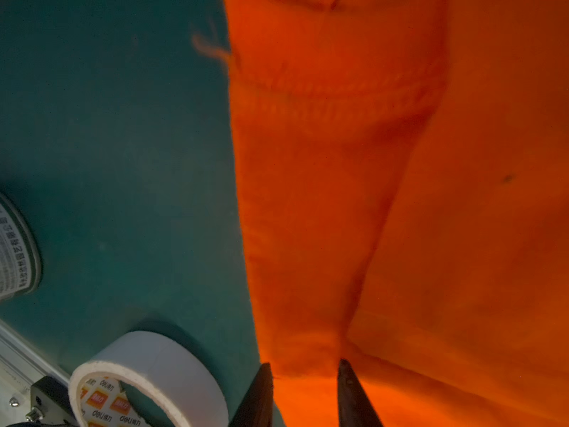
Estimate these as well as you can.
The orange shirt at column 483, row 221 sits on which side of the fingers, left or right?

Right

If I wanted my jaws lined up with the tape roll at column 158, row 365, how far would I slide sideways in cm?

Left by 8.1 cm

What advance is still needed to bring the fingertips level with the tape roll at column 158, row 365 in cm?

About 2.6 cm

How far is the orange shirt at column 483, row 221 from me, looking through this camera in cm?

About 7.2 cm

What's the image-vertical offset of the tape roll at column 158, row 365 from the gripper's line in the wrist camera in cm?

Down by 4.0 cm

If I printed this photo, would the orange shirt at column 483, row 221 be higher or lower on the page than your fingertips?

Higher

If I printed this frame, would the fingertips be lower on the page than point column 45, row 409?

No

